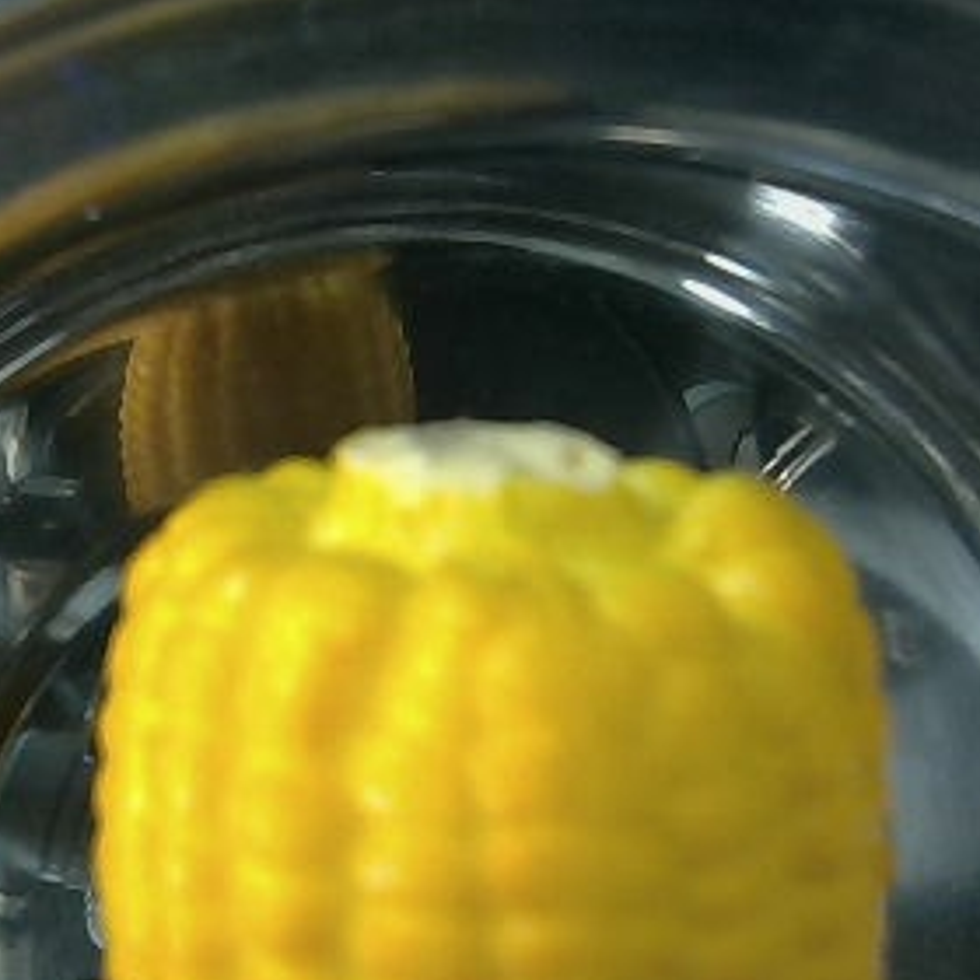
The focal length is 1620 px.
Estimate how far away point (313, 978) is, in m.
0.11
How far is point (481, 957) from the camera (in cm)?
10.3
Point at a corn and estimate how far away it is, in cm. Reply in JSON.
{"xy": [498, 859], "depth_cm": 10.3}
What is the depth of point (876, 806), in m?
0.12
